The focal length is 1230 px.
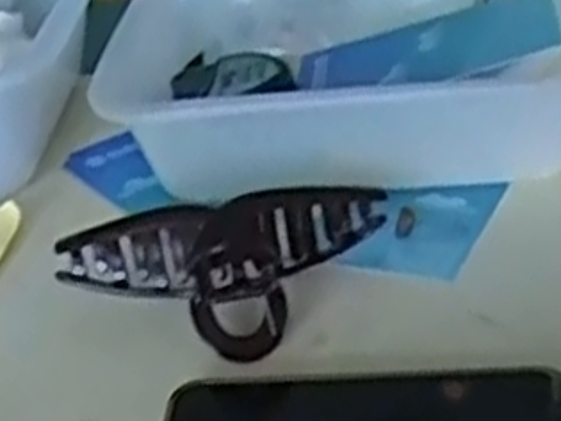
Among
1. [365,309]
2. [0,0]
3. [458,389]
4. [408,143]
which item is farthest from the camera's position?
[0,0]

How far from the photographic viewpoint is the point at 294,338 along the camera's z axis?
0.51 metres

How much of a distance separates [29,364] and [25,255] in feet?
0.26

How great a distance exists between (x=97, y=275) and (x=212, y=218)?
5.8cm

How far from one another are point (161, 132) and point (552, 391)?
24.2 cm

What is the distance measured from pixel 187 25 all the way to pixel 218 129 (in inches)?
5.63

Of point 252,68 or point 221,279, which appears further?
point 252,68

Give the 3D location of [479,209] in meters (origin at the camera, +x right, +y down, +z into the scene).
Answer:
(0.097, 0.000, 0.595)

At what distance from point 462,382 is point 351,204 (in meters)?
0.13

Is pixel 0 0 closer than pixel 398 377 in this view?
No

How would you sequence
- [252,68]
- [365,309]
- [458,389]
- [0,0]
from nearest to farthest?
[458,389] → [365,309] → [252,68] → [0,0]

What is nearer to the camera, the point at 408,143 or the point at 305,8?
the point at 408,143

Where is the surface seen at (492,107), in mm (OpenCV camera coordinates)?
(96, -47, 558)

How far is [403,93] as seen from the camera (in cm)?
55.8

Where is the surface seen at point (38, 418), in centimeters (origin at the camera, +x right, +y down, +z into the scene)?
(-9.4, 8.1, 47.9)

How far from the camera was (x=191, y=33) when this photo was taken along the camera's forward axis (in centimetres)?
70.9

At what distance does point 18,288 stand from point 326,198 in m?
0.14

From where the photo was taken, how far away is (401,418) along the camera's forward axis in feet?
1.46

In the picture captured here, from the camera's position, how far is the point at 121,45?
63.0 centimetres

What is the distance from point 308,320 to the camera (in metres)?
0.52

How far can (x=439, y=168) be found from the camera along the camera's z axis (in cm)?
60.0

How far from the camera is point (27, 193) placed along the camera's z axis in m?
0.64

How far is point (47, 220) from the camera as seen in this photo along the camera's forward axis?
607 millimetres
